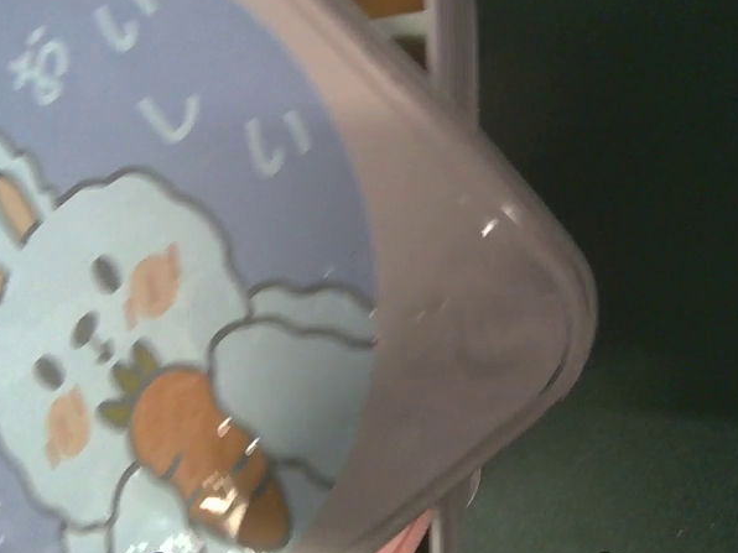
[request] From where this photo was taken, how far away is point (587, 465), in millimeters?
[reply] Looks like 154 millimeters.
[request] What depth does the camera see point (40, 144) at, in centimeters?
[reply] Its depth is about 13.3 centimeters.
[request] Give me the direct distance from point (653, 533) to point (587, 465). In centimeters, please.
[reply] Estimated: 2.5 centimeters.
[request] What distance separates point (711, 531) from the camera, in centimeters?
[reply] Point (711, 531) sits about 14.4 centimeters away.
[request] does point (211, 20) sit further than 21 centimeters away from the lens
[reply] no
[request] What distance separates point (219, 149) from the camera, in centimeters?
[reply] I'd estimate 11.6 centimeters.
